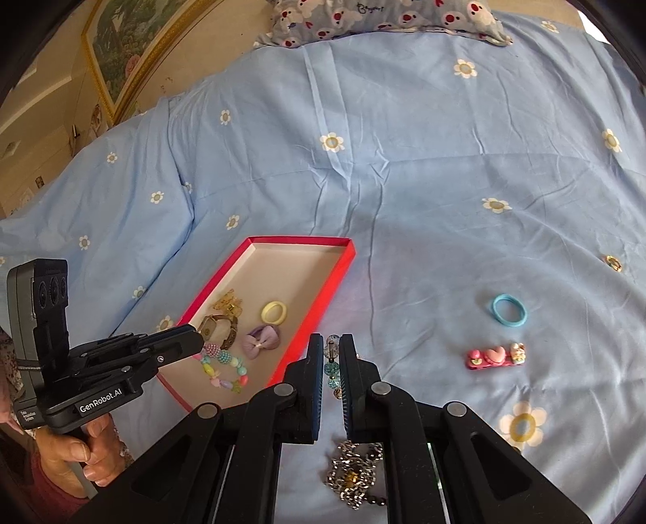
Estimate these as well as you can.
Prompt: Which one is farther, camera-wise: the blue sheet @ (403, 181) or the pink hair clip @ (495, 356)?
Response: blue sheet

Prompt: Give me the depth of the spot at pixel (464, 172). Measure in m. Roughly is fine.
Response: 0.36

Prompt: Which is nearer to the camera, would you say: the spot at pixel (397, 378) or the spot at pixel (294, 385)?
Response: spot at pixel (294, 385)

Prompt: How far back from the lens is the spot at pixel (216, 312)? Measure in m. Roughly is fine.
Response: 0.36

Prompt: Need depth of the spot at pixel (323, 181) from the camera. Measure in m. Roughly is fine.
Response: 0.48

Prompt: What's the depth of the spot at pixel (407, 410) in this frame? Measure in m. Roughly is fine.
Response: 0.06

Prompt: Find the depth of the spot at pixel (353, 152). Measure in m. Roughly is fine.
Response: 0.44

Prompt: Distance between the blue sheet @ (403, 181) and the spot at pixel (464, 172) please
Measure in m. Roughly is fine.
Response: 0.11

